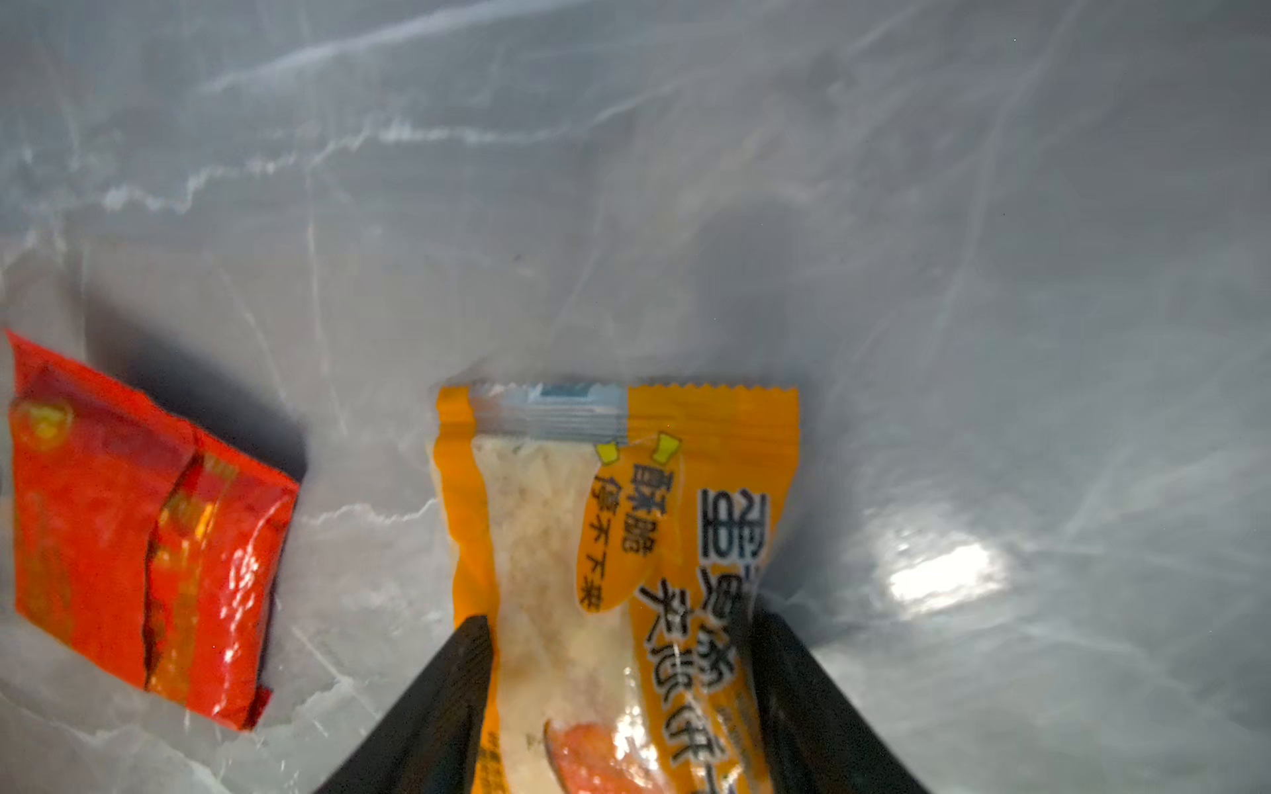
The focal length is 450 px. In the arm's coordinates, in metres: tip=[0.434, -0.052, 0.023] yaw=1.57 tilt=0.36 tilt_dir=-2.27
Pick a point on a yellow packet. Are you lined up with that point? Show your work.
Yellow packet: at (611, 491)
Going straight down, the gripper lands at: (615, 639)
Gap right in the image ≈ -0.001 m
Gap up in the image ≈ 0.032 m
Image right, in the arm's axes = (cos(yaw), sin(yaw)) = (cos(1.57), sin(1.57)) = (0.001, 1.000)
Image up, in the arm's axes = (-sin(yaw), cos(yaw)) = (-1.000, 0.001)
Move = gap right × image right + gap up × image up = -0.001 × (0.001, 1.000) + 0.032 × (-1.000, 0.001) = (-0.032, -0.001) m
Goal = tip + move = (0.434, -0.052) + (-0.032, -0.001) = (0.402, -0.053) m
Length of the move = √((-0.032)² + (-0.001)²) = 0.032 m
Lined up (within 0.02 m)? 0.032 ≥ 0.02, so no
